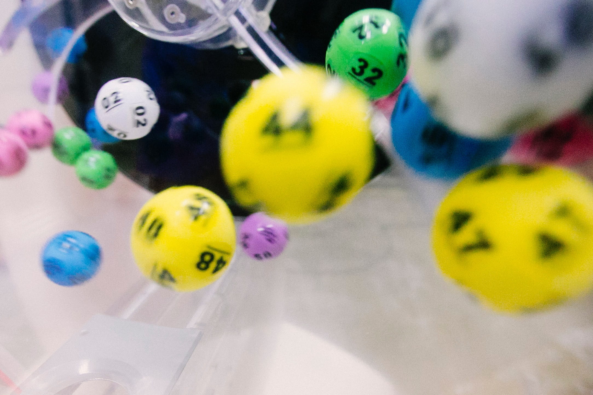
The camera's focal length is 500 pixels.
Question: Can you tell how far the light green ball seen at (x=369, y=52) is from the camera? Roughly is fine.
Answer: 0.25 m

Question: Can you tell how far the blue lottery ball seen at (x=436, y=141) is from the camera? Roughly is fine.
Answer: 0.22 m

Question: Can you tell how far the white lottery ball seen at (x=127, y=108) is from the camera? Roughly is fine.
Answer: 0.36 m

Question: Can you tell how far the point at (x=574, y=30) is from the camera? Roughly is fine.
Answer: 0.16 m

